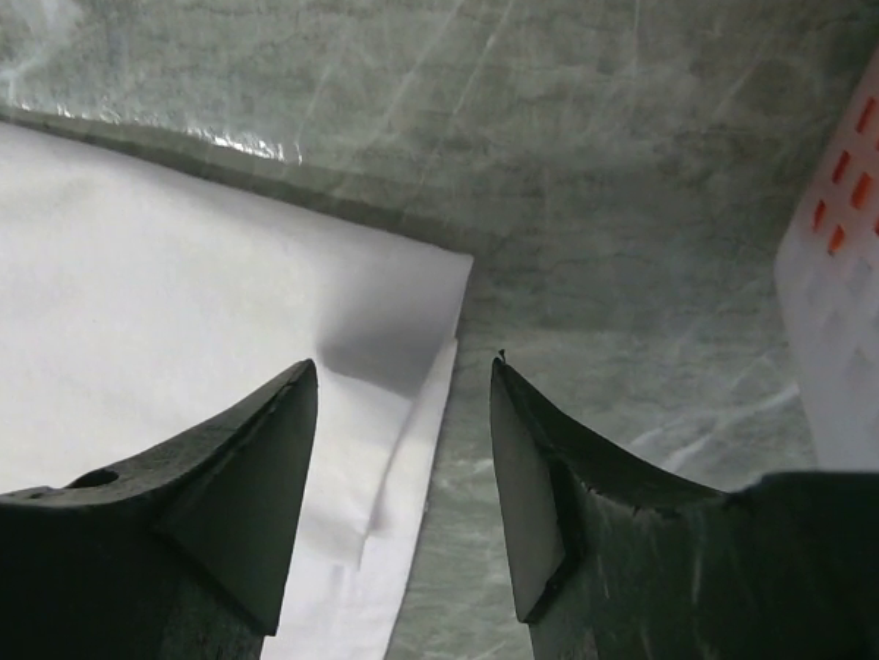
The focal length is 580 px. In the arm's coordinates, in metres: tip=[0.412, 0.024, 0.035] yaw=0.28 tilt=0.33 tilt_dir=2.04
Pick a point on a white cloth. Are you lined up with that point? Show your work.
White cloth: pixel (122, 294)
Going straight down, the gripper lands at: (408, 333)
Offset right in the picture: about -0.084 m
Offset up in the picture: about 0.009 m
Picture right, in the arm's axes = (cos(yaw), sin(yaw)) = (cos(0.28), sin(0.28)) = (0.961, 0.276)
Picture up, in the arm's axes = (-sin(yaw), cos(yaw)) = (-0.276, 0.961)
Move = offset right * picture right + offset up * picture up = -0.084 * (0.961, 0.276) + 0.009 * (-0.276, 0.961) = (-0.083, -0.015) m
New position = tip + move = (0.412, 0.024) + (-0.083, -0.015) = (0.329, 0.009) m
Length of the move = sqrt((-0.083)^2 + (-0.015)^2) = 0.084 m
Lined up (within 0.02 m)? 0.084 >= 0.02, so no
